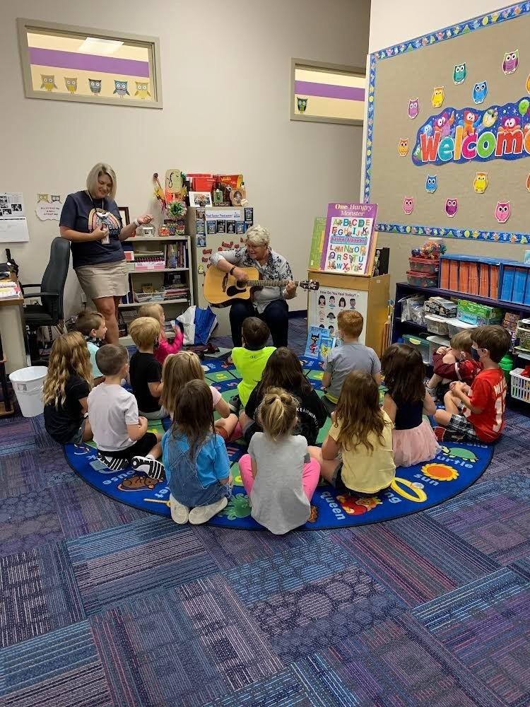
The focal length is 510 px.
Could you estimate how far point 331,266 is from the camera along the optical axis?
4664 millimetres

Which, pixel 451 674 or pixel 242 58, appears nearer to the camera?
pixel 451 674

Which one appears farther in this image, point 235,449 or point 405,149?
point 405,149

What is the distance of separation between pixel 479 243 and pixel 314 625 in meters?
3.44

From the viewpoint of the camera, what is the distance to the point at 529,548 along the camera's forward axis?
2.28 m

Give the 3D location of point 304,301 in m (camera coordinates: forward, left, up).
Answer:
(6.73, -0.52, 0.68)

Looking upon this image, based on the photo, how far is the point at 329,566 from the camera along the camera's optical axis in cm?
216

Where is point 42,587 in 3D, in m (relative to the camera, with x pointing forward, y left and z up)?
(2.06, 0.90, -0.94)

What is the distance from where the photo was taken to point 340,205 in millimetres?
4633

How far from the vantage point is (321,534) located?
2.36 m

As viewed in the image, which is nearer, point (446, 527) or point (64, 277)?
point (446, 527)

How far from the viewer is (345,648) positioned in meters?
1.77

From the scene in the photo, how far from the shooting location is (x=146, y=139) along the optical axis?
5375mm

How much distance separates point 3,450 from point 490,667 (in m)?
2.82

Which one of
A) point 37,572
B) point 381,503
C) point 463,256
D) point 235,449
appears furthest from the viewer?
point 463,256

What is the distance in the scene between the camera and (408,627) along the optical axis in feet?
6.07

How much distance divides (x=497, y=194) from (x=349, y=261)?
1.28 meters

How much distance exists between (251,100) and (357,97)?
5.31 ft

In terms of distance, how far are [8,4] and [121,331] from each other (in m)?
3.10

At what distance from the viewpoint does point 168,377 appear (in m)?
2.68

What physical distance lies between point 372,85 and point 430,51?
0.71 m

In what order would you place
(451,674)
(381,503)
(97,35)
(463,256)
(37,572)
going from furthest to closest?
(97,35)
(463,256)
(381,503)
(37,572)
(451,674)

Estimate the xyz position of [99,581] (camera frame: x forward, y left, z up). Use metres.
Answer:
(2.09, 0.67, -0.93)
